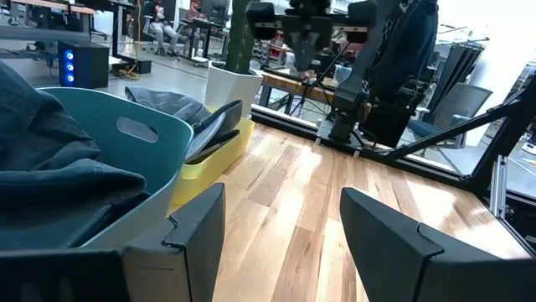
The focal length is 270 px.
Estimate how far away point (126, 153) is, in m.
0.345
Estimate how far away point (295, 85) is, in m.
1.865
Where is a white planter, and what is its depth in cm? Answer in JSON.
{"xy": [231, 86], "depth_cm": 63.0}
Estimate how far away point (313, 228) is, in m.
0.400
